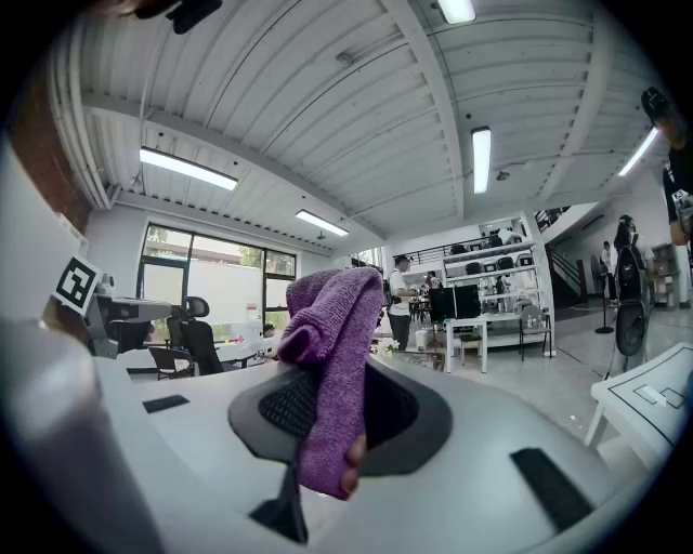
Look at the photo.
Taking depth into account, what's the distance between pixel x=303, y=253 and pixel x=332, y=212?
Close to 1.84 metres.
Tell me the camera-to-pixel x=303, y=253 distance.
That's 4.62 metres.
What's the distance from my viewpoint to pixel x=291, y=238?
It's 4.18 metres away.
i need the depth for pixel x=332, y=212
Pixel x=332, y=212 sits about 3.19 metres away.
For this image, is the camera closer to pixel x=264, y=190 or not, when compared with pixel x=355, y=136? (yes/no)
no
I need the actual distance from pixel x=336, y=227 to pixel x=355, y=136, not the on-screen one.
Estimated: 1.67 metres.
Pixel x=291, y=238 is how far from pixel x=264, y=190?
Approximately 1.91 metres.
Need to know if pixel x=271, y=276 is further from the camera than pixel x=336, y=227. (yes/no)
yes
